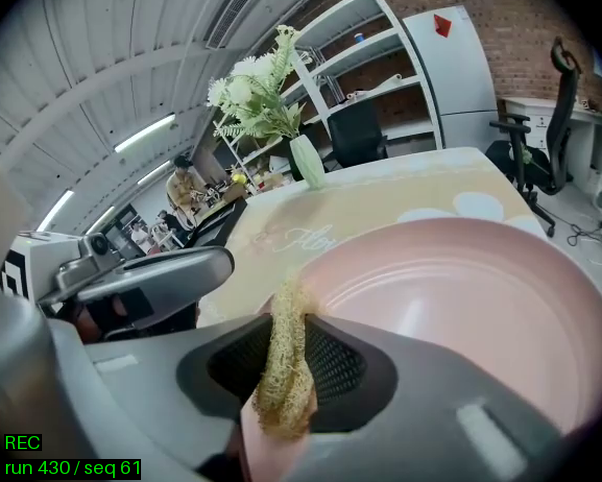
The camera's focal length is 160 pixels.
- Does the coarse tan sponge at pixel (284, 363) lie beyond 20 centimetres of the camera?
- No
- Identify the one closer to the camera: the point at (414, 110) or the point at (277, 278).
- The point at (277, 278)
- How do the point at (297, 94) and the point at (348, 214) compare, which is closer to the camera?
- The point at (348, 214)
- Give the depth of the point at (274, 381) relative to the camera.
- Approximately 8.8 centimetres
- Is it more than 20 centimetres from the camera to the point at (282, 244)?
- Yes
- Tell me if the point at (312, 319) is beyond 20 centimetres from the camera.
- No
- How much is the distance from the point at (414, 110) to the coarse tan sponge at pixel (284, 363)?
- Approximately 226.6 centimetres
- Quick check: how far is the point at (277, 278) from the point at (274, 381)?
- Approximately 12.3 centimetres
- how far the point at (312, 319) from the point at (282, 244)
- Approximately 16.7 centimetres
